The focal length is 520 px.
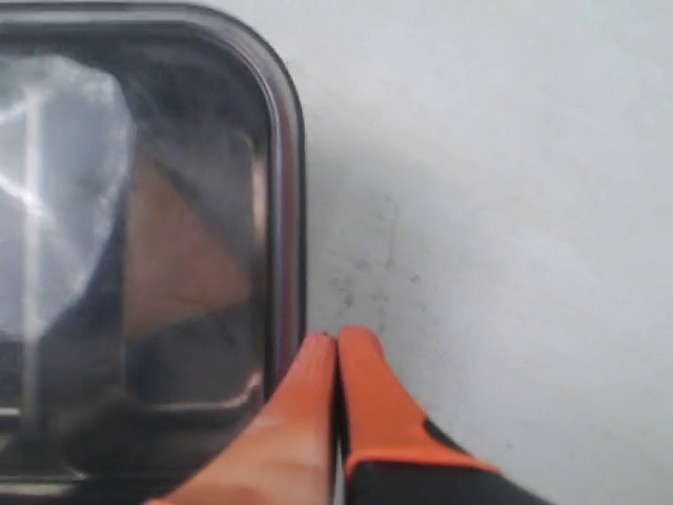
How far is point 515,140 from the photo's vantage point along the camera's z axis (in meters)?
0.229

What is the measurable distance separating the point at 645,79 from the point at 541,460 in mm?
169

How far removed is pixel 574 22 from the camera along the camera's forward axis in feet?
0.771

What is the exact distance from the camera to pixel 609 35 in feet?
0.767

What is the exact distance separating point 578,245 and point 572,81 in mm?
73

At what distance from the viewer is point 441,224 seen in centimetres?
22.5

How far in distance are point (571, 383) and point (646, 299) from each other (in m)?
0.047

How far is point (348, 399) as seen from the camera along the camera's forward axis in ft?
0.286

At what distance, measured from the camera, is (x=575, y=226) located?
223 mm

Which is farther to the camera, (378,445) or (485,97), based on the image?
(485,97)

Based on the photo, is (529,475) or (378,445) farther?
(529,475)

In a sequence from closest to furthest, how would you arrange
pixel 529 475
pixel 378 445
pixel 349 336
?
1. pixel 378 445
2. pixel 349 336
3. pixel 529 475

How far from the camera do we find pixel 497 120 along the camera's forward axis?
23.1 centimetres

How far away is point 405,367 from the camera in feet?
0.713

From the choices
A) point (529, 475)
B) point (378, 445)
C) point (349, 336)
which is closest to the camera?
point (378, 445)

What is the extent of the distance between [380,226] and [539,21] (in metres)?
0.118

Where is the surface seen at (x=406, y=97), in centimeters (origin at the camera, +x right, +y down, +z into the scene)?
(3.2, -6.0, 23.3)

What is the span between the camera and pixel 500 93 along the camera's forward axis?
23.2cm

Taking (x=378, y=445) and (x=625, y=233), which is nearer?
(x=378, y=445)

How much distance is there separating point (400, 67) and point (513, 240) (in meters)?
0.092

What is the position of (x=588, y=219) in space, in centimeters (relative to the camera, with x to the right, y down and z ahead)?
(10.8, -0.5, 22.3)

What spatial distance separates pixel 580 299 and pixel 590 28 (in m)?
0.121

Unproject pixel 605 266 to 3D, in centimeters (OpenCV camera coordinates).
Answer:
(11.4, 1.5, 22.0)
